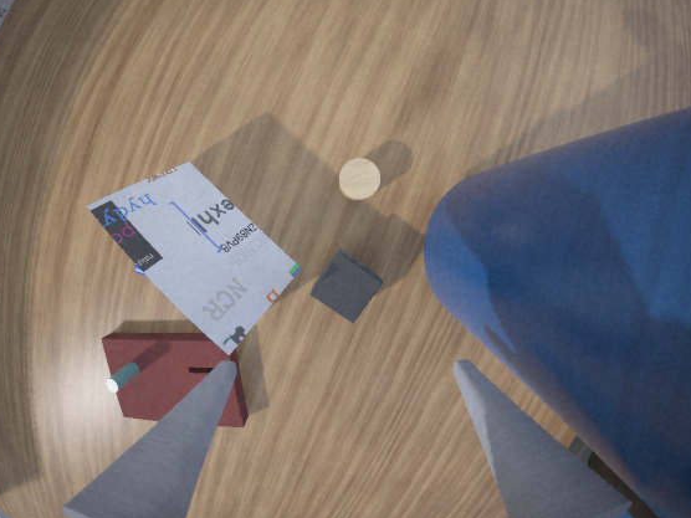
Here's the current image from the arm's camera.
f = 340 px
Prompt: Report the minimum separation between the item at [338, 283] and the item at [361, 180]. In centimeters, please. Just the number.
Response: 3

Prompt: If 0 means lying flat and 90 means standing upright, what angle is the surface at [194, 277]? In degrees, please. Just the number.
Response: 61

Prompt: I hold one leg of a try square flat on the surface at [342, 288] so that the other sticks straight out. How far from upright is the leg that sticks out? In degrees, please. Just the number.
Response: 0

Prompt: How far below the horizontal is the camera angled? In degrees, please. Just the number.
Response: 83

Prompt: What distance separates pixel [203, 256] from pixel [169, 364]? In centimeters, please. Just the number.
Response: 10

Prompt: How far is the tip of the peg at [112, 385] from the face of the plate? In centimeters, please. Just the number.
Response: 3

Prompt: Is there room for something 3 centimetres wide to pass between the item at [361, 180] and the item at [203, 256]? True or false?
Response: true

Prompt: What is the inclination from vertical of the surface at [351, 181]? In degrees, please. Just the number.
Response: 90

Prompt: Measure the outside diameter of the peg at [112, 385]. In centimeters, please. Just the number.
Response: 1

